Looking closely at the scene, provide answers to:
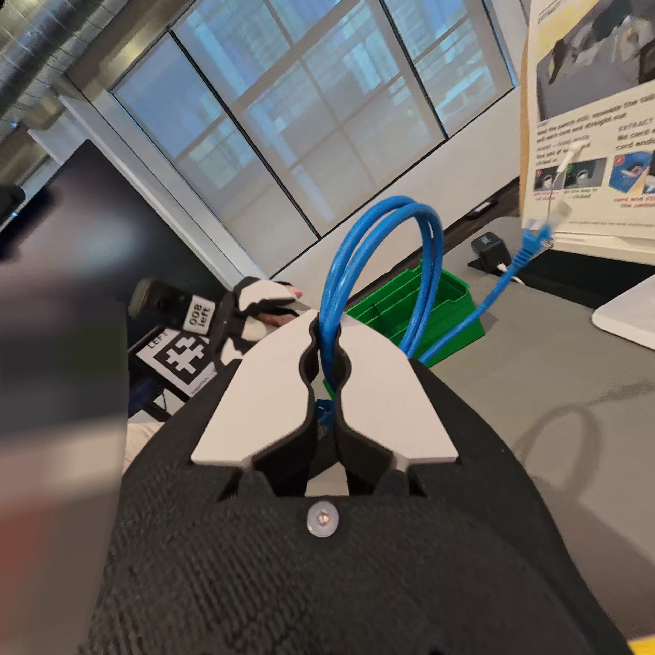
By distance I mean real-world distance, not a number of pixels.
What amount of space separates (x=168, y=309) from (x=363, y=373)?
0.864ft

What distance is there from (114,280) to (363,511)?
5.907 feet

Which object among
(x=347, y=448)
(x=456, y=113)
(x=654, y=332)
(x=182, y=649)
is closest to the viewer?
(x=182, y=649)

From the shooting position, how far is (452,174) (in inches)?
106.93

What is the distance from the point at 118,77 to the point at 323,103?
169.9cm

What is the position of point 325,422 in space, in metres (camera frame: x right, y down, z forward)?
(-0.001, 0.085, 0.245)

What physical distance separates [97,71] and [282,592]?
3.56 meters

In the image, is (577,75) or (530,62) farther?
(530,62)

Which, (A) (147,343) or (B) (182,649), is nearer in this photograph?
(B) (182,649)

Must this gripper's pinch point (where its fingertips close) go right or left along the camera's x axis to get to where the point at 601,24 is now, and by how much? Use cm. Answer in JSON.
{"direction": "right", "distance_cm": 22.1}

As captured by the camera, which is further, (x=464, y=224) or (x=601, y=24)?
(x=464, y=224)

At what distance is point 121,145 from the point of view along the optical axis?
234.1 centimetres

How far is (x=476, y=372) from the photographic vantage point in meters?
0.41

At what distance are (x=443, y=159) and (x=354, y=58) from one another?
3.869ft

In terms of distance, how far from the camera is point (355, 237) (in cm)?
11.5

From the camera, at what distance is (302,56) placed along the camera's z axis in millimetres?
2372

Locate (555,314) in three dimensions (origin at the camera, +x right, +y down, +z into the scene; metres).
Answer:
(0.337, -0.020, 0.406)

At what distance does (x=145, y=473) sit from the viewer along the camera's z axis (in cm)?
6.1

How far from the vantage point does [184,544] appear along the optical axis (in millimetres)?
47

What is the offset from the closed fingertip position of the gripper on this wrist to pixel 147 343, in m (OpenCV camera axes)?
(-0.591, 0.059, 0.759)

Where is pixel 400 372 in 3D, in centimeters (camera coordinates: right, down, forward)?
(2.4, 1.4, 8.9)

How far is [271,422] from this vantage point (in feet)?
0.24

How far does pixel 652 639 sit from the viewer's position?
0.560 ft

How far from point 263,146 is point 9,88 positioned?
5.382 feet

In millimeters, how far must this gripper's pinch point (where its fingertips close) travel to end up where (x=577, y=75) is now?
332

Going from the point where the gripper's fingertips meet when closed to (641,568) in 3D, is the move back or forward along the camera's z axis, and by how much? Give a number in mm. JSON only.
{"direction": "forward", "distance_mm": 53}

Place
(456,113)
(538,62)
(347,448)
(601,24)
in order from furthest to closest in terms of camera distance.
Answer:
(456,113), (538,62), (601,24), (347,448)
